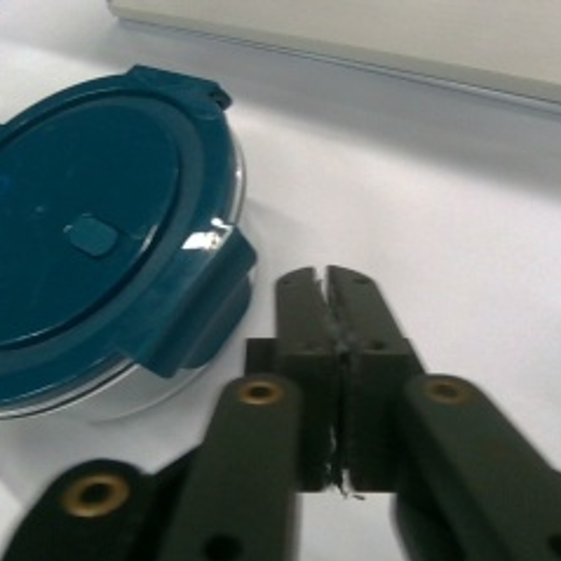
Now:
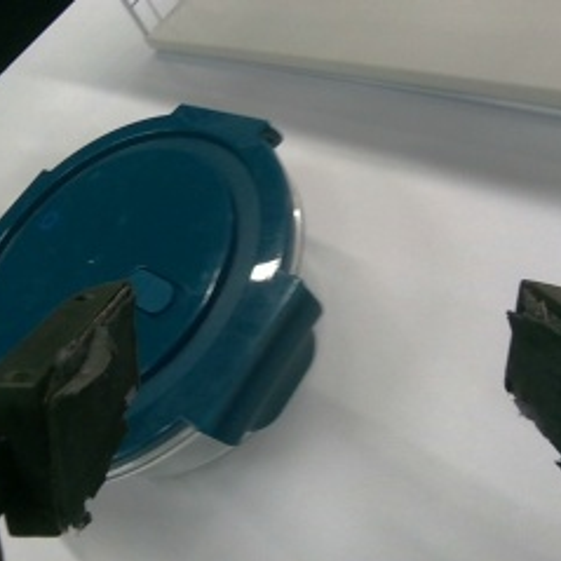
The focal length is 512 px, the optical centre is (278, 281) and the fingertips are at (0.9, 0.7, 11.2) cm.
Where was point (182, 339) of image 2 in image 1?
[122, 279]
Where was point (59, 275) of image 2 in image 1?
[7, 221]
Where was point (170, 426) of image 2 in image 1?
[106, 357]
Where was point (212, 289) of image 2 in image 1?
[153, 236]
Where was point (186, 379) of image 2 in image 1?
[124, 315]
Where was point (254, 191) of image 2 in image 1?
[200, 149]
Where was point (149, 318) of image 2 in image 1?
[92, 260]
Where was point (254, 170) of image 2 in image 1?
[202, 129]
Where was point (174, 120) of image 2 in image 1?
[129, 79]
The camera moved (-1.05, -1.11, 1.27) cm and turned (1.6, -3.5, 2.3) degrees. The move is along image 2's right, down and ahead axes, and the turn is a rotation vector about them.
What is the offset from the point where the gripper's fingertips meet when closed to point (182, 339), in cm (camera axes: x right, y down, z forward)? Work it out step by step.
Same point in image 1: (122, 279)
Lens distortion: small
Without the rotation = (122, 279) rotated by (-1.6, 3.5, -2.3) degrees = (156, 299)
Shift in y = 299 - 339 = -40 px
Pixels from centre = 299 - 281 = 18 px
Depth = (focal length * move down - pixels from centre * move ahead) / shift = (512 * (-1.11) - 18 * 1.27) / (-40) = (-568.32 - 22.86) / (-40) = -591.18 / (-40) = 14.8 cm
Right of the camera = (x - centre x) * depth / focal length = (182 - 278) * 14.8 / 512 = -2.8 cm
Down from the camera = (y - centre y) * depth / focal length = (339 - 281) * 14.8 / 512 = 1.7 cm
Offset = (right, down, depth) - fingertips = (-2.8, 1.7, 14.8) - (0.9, 0.7, 11.2) = (-3.7, 1.0, 3.6) cm
Between the fingers? no
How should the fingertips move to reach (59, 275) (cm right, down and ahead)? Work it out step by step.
Same point in image 1: (7, 221)
Lens distortion: small
Without the rotation = (7, 221) rotated by (-1.6, 3.5, -2.3) degrees = (45, 247)
Shift in y = 247 - 275 = -28 px
Pixels from centre = 247 - 281 = -34 px
Depth = (focal length * move down - pixels from centre * move ahead) / shift = (512 * (-1.11) - (-34) * 1.27) / (-28) = (-568.32 - (-43.18)) / (-28) = -525.14 / (-28) = 18.8 cm
Right of the camera = (x - centre x) * depth / focal length = (59 - 278) * 18.8 / 512 = -8.0 cm
Down from the camera = (y - centre y) * depth / focal length = (275 - 281) * 18.8 / 512 = -0.2 cm
Offset = (right, down, depth) - fingertips = (-8.0, -0.2, 18.8) - (0.9, 0.7, 11.2) = (-8.9, -0.9, 7.6) cm
Between the fingers? no
